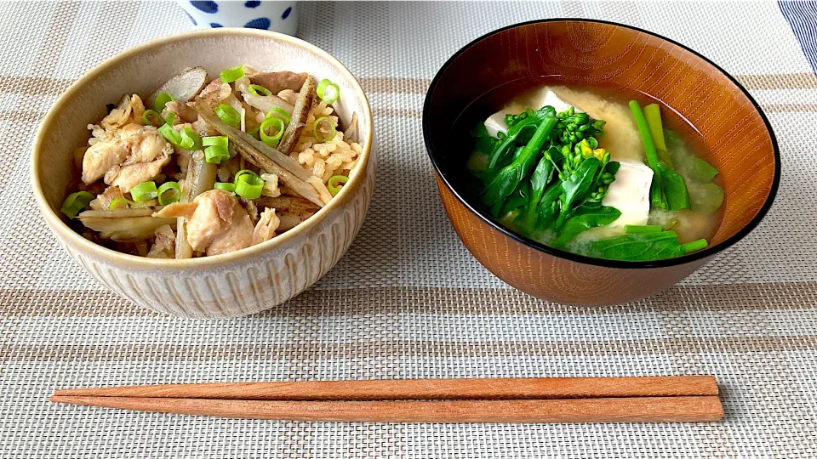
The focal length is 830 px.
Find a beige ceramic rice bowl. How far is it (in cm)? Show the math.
Position in the image: (225, 270)
Edge pixels: (44, 120), (353, 237)
Size in the image = sqrt((353 - 44)^2 + (237 - 120)^2) = 330 px
Physical size ≈ 11.3 cm
Distance = focal length * physical size / size in the image = 830 * 11.3 / 330 = 28.4 cm
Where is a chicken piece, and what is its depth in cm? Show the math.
Position in the image: (214, 222)
Edge pixels: (165, 206), (252, 235)
Size in the image = sqrt((252 - 165)^2 + (235 - 206)^2) = 92 px
Physical size ≈ 3.0 cm
Distance = focal length * physical size / size in the image = 830 * 3.0 / 92 = 27.1 cm
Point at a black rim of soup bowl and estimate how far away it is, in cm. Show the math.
Position in the image: (574, 255)
Edge pixels: (423, 120), (770, 204)
Size in the image = sqrt((770 - 423)^2 + (204 - 120)^2) = 357 px
Physical size ≈ 11.3 cm
Distance = focal length * physical size / size in the image = 830 * 11.3 / 357 = 26.3 cm
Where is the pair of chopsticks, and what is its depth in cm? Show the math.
Position in the image: (428, 401)
Edge pixels: (55, 401), (719, 401)
Size in the image = 719 - 55 = 664 px
Physical size ≈ 22.7 cm
Distance = focal length * physical size / size in the image = 830 * 22.7 / 664 = 28.4 cm
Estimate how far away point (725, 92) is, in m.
0.313
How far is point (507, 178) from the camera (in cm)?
30.5
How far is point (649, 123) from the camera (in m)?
0.337
